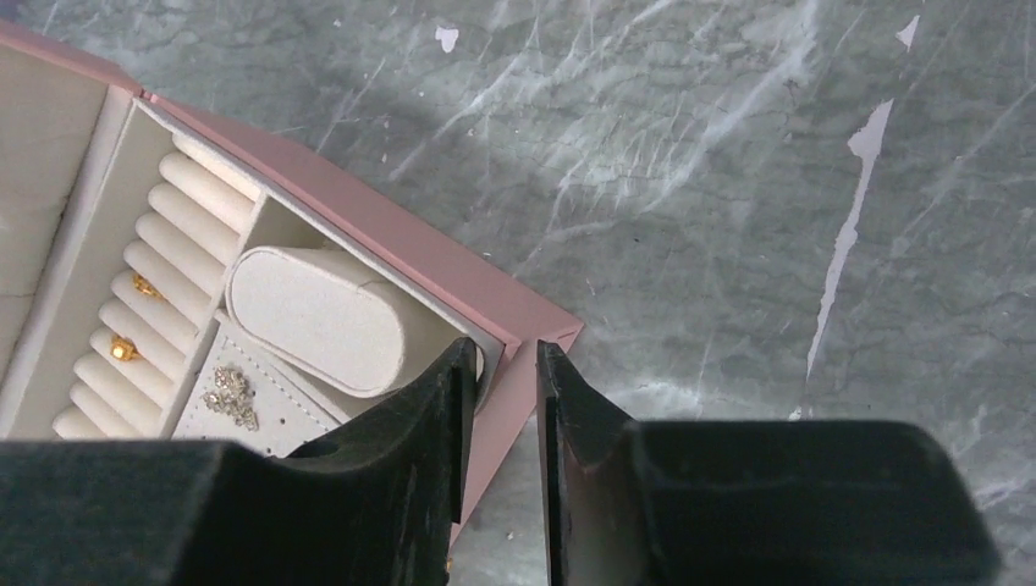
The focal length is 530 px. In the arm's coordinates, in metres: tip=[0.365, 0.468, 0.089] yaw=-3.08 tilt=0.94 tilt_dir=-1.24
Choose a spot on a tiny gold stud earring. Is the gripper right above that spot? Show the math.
Tiny gold stud earring: at (124, 348)
Spot straight below the gripper: (509, 356)
Error right in the picture: about -0.168 m
Error up in the picture: about -0.003 m
Picture right, in the arm's axes = (cos(yaw), sin(yaw)) = (cos(-3.08), sin(-3.08)) = (-0.998, -0.062)
Picture up, in the arm's axes = (-sin(yaw), cos(yaw)) = (0.062, -0.998)
Move = error right * picture right + error up * picture up = -0.168 * (-0.998, -0.062) + (-0.003) * (0.062, -0.998) = (0.167, 0.013) m
Target = tip + move = (0.365, 0.468) + (0.167, 0.013) = (0.532, 0.481) m
Length of the move = sqrt(0.167^2 + 0.013^2) = 0.168 m
Lined up (within 0.02 m)? 0.168 >= 0.02, so no
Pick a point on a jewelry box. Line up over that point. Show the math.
Jewelry box: at (196, 243)
Spot straight below the gripper: (509, 356)
Error right in the picture: about -0.132 m
Error up in the picture: about 0.038 m
Picture right, in the arm's axes = (cos(yaw), sin(yaw)) = (cos(-3.08), sin(-3.08)) = (-0.998, -0.062)
Picture up, in the arm's axes = (-sin(yaw), cos(yaw)) = (0.062, -0.998)
Move = error right * picture right + error up * picture up = -0.132 * (-0.998, -0.062) + 0.038 * (0.062, -0.998) = (0.134, -0.030) m
Target = tip + move = (0.365, 0.468) + (0.134, -0.030) = (0.499, 0.438) m
Length of the move = sqrt(0.134^2 + (-0.030)^2) = 0.137 m
Lined up to begin with (within 0.02 m)? 0.137 >= 0.02, so no
